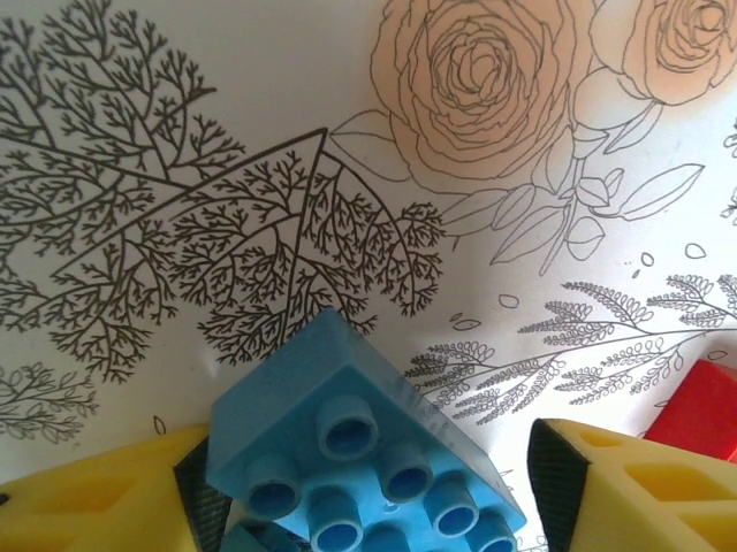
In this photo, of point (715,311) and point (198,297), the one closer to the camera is point (198,297).
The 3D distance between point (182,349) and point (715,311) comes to 12.7 centimeters.
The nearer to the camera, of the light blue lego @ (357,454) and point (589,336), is the light blue lego @ (357,454).
